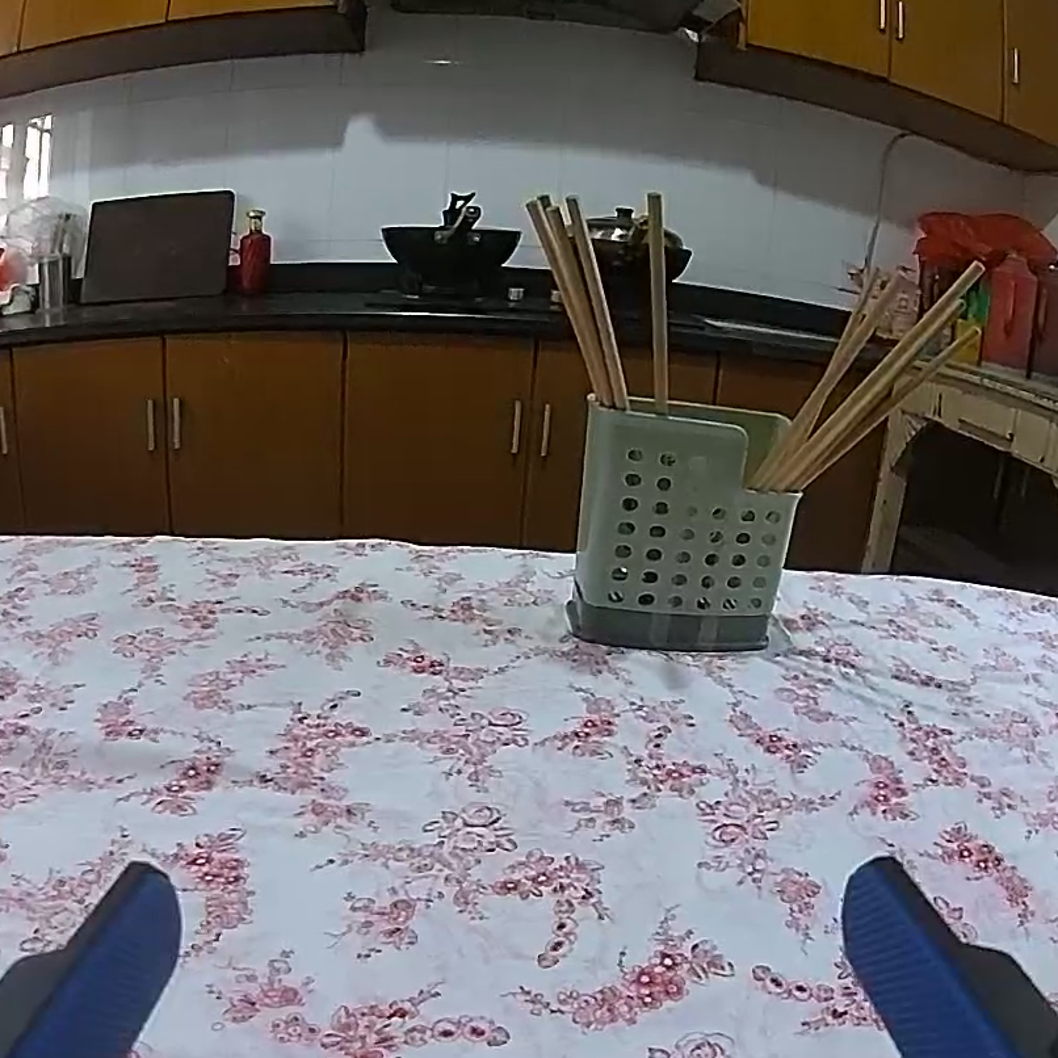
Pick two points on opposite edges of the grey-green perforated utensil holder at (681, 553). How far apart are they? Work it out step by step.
Actual size ≈ 13.0 cm
Edges: (579, 517), (790, 537)
Size in the image = √((790 - 579)² + (537 - 517)²) = 212 px
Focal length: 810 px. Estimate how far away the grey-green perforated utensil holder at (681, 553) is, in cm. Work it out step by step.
Distance from the camera = focal length × actual size / size in the image = 810 × 13.0 / 212 = 49.7 cm
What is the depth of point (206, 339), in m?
1.434
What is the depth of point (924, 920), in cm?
9.2
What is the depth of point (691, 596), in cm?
47.7
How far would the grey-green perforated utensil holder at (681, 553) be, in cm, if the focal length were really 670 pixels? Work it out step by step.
Distance from the camera = focal length × actual size / size in the image = 670 × 13.0 / 212 = 41.1 cm
